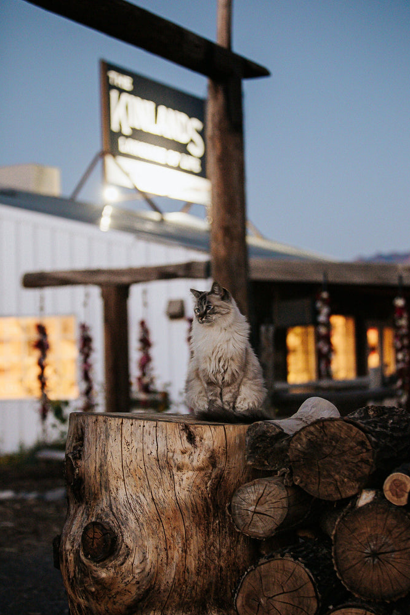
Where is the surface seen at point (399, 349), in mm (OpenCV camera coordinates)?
(2479, 540, 8238)

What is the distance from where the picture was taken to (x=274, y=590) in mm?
2769

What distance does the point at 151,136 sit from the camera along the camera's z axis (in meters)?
9.87

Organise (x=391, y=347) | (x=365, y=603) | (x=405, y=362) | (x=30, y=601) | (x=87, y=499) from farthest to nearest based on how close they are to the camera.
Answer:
1. (x=391, y=347)
2. (x=405, y=362)
3. (x=30, y=601)
4. (x=87, y=499)
5. (x=365, y=603)

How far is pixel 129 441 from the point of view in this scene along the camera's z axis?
3.10 meters

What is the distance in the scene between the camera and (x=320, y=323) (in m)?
8.22

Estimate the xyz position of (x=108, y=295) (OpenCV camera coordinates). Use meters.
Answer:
(-1.10, -0.14, 7.37)

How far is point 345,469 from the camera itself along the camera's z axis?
2.72 metres

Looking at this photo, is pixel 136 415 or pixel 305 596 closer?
pixel 305 596

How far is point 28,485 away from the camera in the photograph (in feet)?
28.6

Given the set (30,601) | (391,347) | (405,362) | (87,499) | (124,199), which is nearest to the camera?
(87,499)

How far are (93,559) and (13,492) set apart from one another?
5735mm

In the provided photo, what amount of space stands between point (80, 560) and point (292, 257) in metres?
10.3

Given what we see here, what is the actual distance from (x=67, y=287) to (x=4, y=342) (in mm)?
1471

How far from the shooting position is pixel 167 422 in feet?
10.0

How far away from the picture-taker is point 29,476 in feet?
30.5

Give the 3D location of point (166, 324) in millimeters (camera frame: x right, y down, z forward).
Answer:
(-591, 265, 9981)

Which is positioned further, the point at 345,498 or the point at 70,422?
the point at 70,422

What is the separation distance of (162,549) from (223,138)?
3594 millimetres

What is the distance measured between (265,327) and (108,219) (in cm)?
392

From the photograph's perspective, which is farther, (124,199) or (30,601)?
(124,199)

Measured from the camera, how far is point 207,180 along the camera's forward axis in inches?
421

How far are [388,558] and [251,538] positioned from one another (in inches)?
29.1
